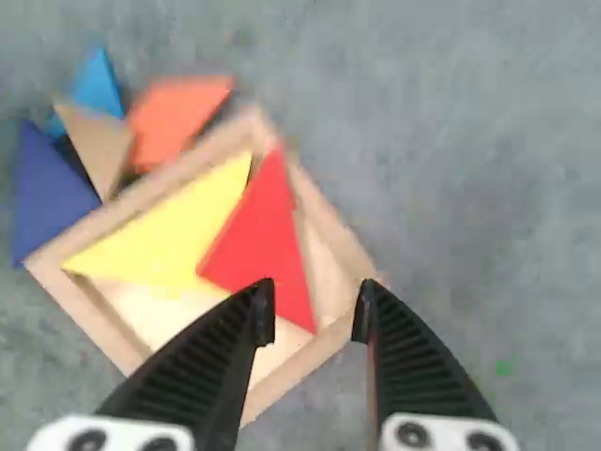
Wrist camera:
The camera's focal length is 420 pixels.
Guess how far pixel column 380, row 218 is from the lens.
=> approximately 22.8 cm
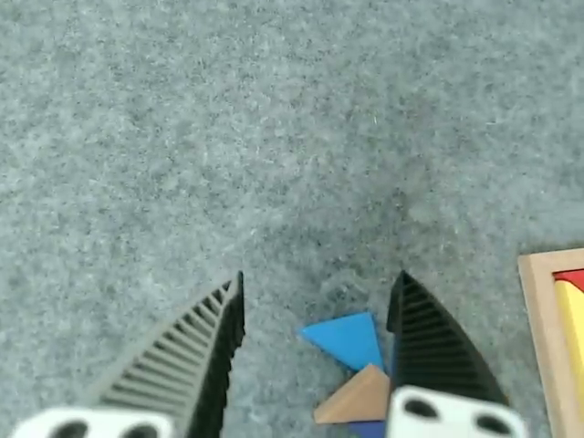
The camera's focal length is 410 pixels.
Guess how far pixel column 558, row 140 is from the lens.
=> approximately 21.2 cm
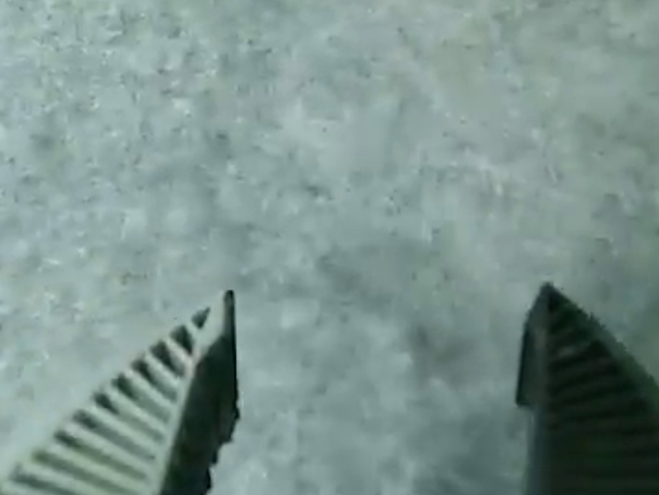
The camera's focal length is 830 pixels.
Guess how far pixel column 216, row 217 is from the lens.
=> approximately 16.9 cm
